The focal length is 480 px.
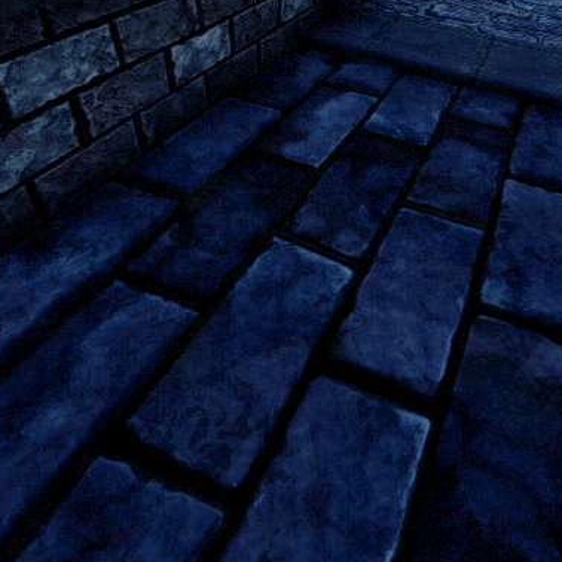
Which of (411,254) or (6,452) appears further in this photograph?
(411,254)

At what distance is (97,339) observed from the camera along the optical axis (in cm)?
113

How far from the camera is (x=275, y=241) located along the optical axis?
1325 millimetres

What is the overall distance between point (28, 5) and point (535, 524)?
1.49 metres

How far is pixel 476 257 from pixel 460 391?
43 cm

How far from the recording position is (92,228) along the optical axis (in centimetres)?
137

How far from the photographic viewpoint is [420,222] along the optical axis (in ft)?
4.52

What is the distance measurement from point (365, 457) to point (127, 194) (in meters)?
1.01

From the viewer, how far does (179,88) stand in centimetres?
165

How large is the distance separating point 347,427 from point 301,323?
267 mm

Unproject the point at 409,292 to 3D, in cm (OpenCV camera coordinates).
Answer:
(34, 3, 121)

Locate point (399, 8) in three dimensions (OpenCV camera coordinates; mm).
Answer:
(702, -1629, 2583)

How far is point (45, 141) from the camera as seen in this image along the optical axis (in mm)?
1286

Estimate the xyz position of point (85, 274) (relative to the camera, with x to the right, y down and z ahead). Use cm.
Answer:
(-47, -3, 125)

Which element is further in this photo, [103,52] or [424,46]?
[424,46]

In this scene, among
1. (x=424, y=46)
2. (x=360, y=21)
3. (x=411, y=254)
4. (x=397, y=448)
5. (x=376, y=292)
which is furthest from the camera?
(x=360, y=21)

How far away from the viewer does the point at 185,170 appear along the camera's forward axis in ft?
5.10

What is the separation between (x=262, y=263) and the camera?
1.27 m

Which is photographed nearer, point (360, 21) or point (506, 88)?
point (506, 88)

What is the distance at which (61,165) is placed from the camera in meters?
1.36

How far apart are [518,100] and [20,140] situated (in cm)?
190

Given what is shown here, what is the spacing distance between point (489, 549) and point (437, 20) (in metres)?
2.59

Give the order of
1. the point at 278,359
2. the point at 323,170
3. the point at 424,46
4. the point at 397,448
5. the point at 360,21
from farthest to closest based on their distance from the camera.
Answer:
1. the point at 360,21
2. the point at 424,46
3. the point at 323,170
4. the point at 278,359
5. the point at 397,448
